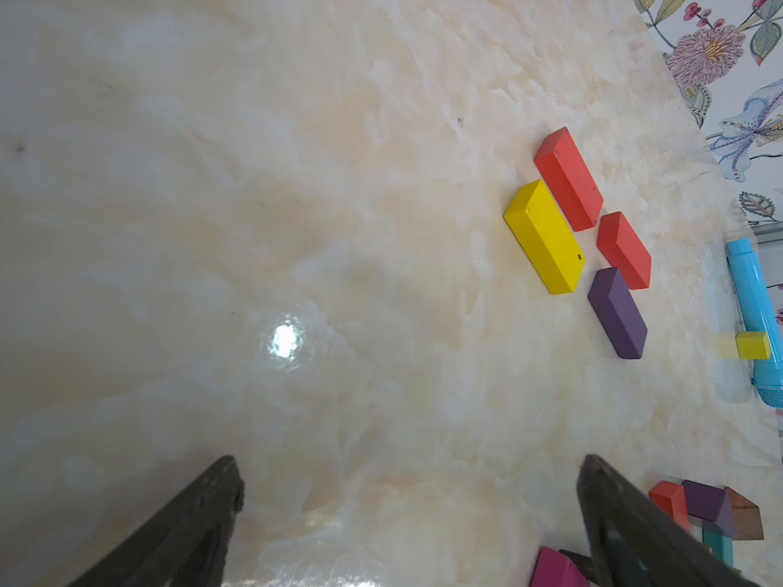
Next target the red brick at [558, 160]: what gripper-frame move gets the fingertips there? Measure in millimetres.
Answer:
right 93, up 52, forward 165
The gripper tips — how far from the purple brick at [610, 297]? Measure in millimetres. Number only.
Answer:
200
In the gripper's frame of reference, is the magenta block at [558, 566] up or down from the jaws' axis, and how much? Measure in millimetres.
Answer:
down 106
Which way is the magenta block at [558, 566] from the fingertips, left or right, and how far? Measure in millimetres.
Answer:
right 72
After a 20 millimetres push forward along its pointing axis, is the end effector still shy of the magenta block at [558, 566]?
Answer:
Yes
